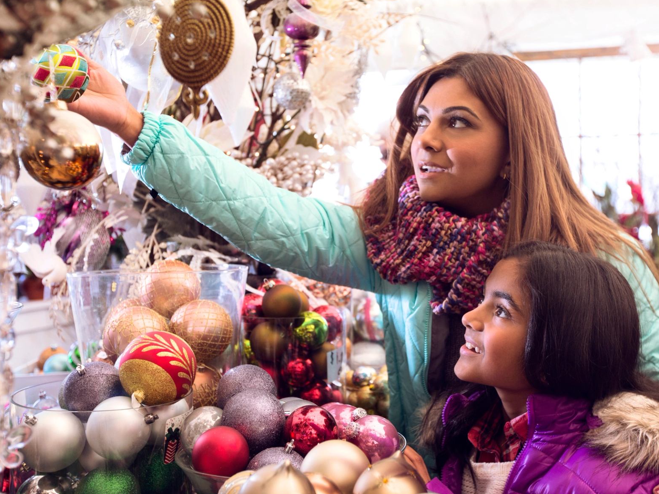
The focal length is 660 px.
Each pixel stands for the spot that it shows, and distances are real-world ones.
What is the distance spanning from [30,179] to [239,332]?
1.41ft

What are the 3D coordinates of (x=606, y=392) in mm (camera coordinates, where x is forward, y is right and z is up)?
(899, 381, -201)

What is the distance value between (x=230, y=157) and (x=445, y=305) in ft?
1.49

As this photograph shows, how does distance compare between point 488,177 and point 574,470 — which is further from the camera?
point 488,177

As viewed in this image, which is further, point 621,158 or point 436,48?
point 621,158

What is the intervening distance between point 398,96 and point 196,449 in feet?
3.03

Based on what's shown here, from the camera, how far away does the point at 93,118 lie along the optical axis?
854mm

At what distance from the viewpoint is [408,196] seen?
47.9 inches

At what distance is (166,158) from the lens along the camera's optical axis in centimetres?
98

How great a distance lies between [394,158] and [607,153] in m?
3.93

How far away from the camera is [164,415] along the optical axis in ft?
2.28

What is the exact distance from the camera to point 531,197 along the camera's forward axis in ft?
3.65

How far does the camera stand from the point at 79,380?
730 millimetres

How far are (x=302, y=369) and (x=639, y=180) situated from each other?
9.93 ft

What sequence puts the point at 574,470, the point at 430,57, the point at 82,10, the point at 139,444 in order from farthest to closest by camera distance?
the point at 430,57 → the point at 574,470 → the point at 139,444 → the point at 82,10

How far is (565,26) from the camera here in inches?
160

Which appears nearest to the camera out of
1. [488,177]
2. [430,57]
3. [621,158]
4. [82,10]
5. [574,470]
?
[82,10]

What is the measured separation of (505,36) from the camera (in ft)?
13.2

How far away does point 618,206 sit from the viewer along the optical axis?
356 cm

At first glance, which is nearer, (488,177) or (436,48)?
(488,177)

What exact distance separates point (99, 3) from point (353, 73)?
97 centimetres

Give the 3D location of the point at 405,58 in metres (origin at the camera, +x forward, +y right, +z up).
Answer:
(1.56, 0.18, 0.45)

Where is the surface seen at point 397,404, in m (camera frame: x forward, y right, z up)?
(1.27, 0.13, -0.30)
